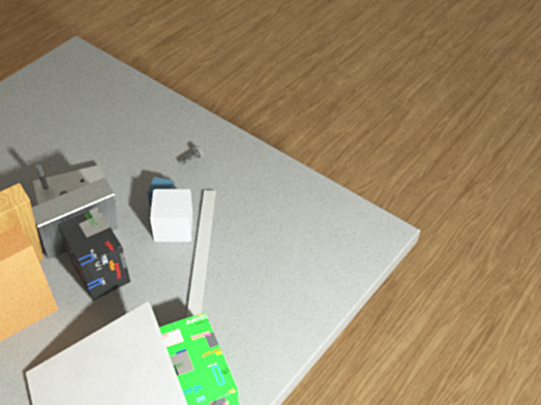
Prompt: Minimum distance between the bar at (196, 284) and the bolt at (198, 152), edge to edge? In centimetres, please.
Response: 5.8

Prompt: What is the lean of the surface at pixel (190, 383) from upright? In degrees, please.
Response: 90

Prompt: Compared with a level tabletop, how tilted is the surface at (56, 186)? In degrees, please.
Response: 1

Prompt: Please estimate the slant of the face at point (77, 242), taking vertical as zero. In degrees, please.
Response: 89

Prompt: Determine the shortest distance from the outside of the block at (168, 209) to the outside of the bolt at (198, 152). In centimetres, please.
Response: 8.6

